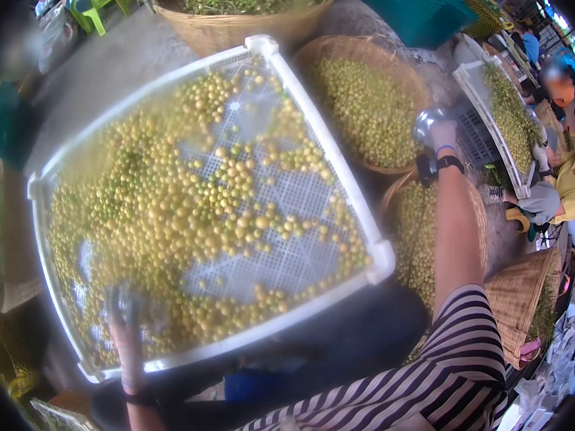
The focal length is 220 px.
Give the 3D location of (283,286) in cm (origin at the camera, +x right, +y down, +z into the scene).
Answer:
(-0.8, 12.9, 39.1)

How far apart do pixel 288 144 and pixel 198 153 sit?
0.179 meters

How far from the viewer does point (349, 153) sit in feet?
1.916

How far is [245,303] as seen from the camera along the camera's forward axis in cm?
38.1

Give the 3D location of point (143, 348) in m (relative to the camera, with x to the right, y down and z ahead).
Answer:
(-0.296, 0.276, 0.322)

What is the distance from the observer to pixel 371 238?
39.0 centimetres

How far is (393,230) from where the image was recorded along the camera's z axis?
1.947 ft

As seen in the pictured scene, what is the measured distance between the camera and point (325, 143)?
1.309 feet

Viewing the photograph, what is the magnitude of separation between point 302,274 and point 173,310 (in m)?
0.255

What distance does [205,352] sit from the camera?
331 millimetres

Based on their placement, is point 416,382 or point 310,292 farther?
point 310,292

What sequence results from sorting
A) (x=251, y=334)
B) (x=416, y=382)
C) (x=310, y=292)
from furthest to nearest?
(x=310, y=292)
(x=251, y=334)
(x=416, y=382)

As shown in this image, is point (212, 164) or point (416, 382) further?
point (212, 164)

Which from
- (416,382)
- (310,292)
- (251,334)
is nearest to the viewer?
(416,382)

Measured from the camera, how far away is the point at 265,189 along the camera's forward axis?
1.356ft

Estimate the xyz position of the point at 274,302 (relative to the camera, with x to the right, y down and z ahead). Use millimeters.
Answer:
(-23, 155, 373)

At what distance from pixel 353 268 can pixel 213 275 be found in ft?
0.865

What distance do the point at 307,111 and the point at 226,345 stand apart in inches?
18.32

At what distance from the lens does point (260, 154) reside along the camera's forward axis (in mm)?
419

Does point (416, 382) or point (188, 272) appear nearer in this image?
point (416, 382)

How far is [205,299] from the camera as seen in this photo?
36.6cm

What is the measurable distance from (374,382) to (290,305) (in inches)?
8.69

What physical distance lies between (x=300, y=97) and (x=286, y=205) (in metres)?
0.222
